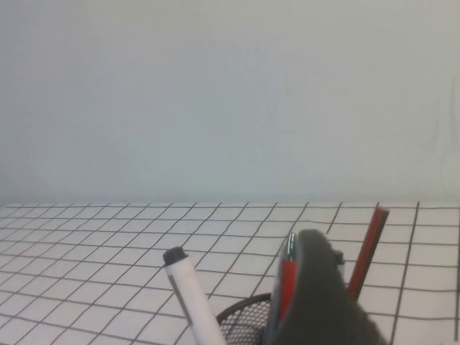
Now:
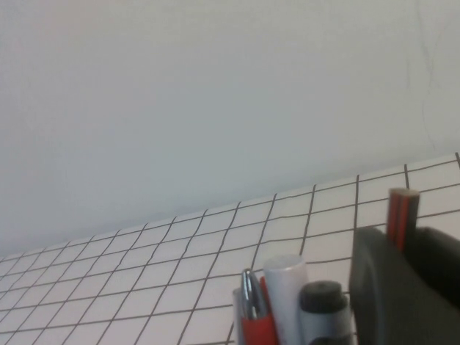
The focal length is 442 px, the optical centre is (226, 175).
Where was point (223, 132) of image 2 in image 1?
[277, 143]
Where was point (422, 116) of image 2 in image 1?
[440, 167]
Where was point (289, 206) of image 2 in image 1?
[316, 214]
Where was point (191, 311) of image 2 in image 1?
[224, 273]
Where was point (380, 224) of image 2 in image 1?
[385, 242]
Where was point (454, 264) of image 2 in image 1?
on the gripper
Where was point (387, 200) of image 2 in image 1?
[396, 225]
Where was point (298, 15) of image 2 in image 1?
[358, 67]
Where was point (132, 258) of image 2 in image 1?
[180, 226]
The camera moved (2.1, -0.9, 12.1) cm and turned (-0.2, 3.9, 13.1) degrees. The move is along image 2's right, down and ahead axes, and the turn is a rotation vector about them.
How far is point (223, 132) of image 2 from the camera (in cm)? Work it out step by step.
Match in image 1: (277, 143)
Lens distortion: small
Without the rotation = (277, 143) rotated by (0.2, -3.9, -13.1) degrees = (238, 134)
Parallax in x = 238 − 223 = 15 px
Pixels from centre = 238 − 226 = 12 px
Depth = (focal length × move right − pixels from centre × move ahead) ÷ parallax = (442 × 2.1 − 12 × 12.1) ÷ 15 = (928.2 − 145.2) ÷ 15 = 783 ÷ 15 = 52.2 cm
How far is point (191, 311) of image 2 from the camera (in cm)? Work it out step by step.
Match in image 1: (224, 273)
Lens distortion: small
Without the rotation = (224, 273) rotated by (0.2, -3.9, -13.1) degrees = (216, 273)
Parallax in y = 273 − 311 = -38 px
Pixels from centre = 273 − 175 = 98 px
Depth = (focal length × move down − pixels from centre × move ahead) ÷ parallax = (442 × (-0.9) − 98 × 12.1) ÷ (-38) = (-397.8 − 1185.8) ÷ (-38) = -1583.6 ÷ (-38) = 41.7 cm
